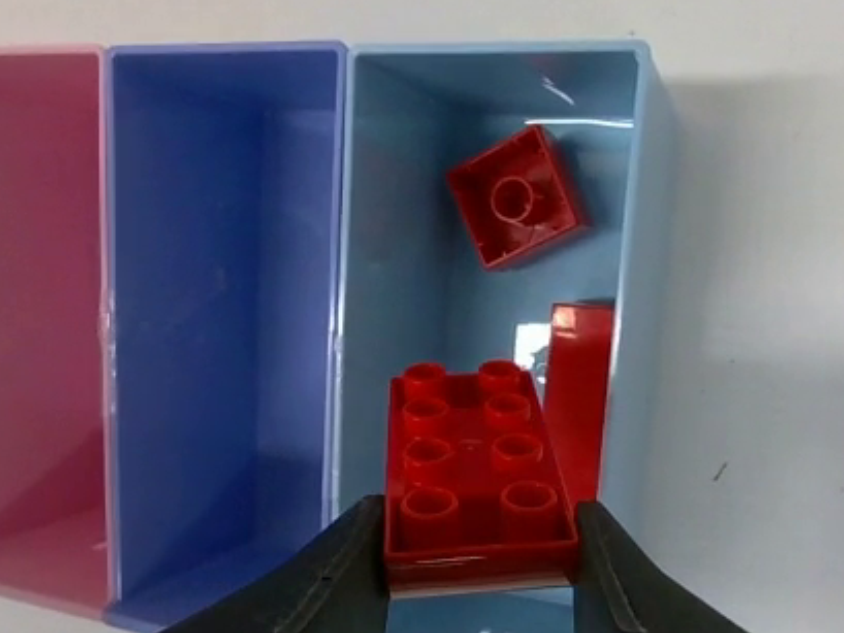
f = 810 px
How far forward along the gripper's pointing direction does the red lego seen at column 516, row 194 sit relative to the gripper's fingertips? 0.126 meters
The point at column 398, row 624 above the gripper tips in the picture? no
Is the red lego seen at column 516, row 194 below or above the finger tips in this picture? above
